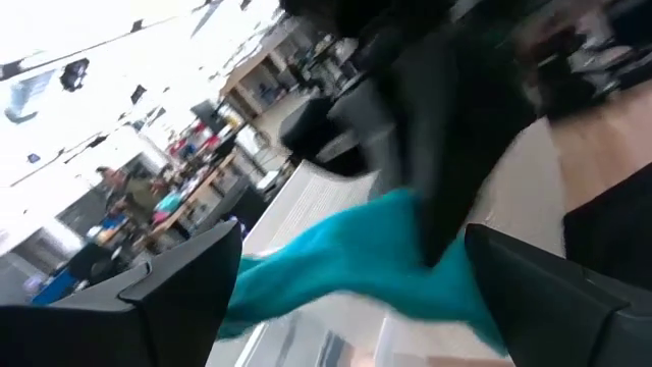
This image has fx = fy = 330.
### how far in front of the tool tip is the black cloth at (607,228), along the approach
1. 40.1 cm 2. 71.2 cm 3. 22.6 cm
3.

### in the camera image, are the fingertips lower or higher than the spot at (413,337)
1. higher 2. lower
1.

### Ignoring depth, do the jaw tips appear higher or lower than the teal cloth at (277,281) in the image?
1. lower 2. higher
2.

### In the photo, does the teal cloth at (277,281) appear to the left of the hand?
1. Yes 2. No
1.

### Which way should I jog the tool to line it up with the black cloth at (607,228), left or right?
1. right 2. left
1.

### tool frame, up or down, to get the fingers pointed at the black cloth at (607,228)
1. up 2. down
2.

